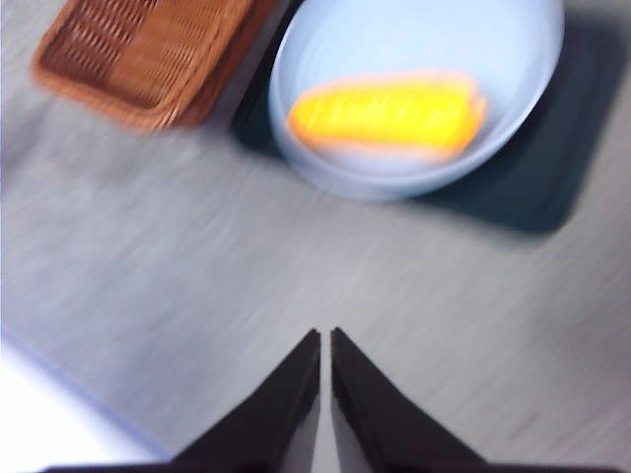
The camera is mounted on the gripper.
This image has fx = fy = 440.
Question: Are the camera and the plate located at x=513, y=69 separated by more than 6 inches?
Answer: yes

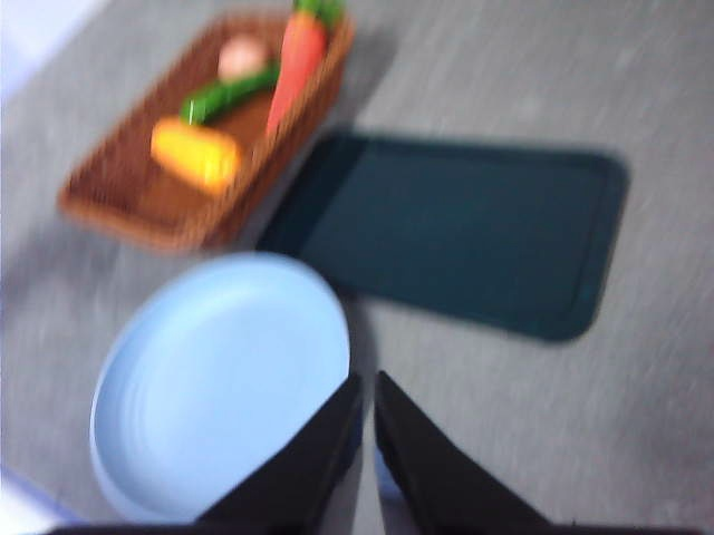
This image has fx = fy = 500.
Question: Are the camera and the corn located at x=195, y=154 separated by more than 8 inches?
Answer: yes

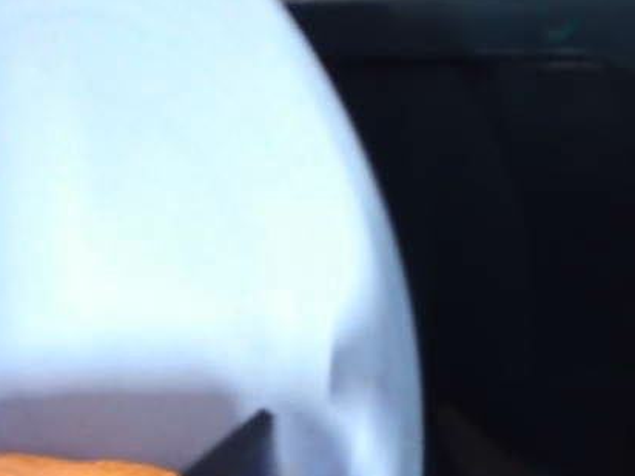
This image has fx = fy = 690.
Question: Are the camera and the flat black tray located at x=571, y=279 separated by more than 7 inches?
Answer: no

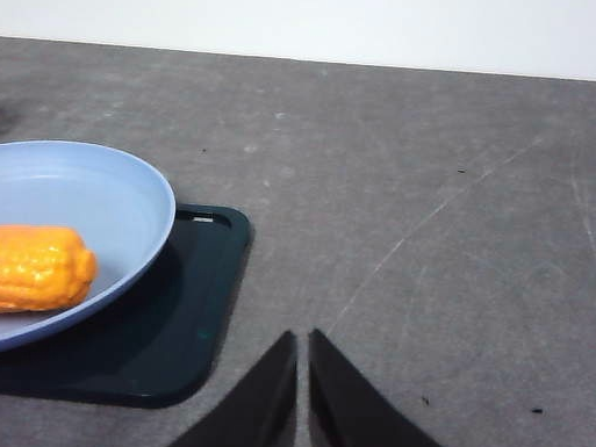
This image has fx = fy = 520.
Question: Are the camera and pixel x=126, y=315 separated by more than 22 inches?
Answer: no

